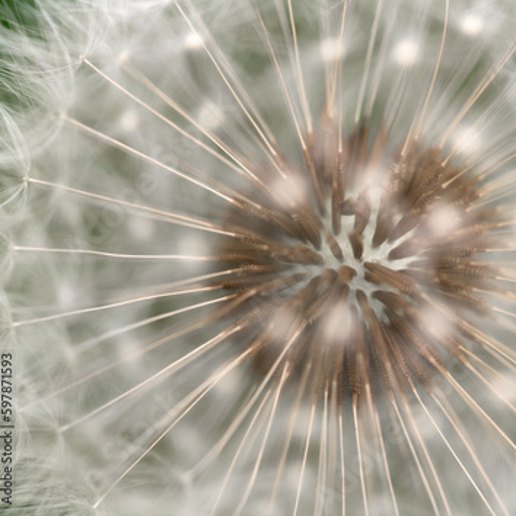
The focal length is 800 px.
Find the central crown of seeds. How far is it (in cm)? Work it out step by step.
Position in the image: (356, 266)
Edges: (245, 341), (478, 193)
Size in the image = √((478 - 245)² + (341 - 193)²) = 276 px
Actual size ≈ 1.3 cm
Depth = focal length × actual size / size in the image = 800 × 1.3 / 276 = 3.8 cm
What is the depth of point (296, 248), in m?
0.04
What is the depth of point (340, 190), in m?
0.04
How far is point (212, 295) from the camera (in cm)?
3.8
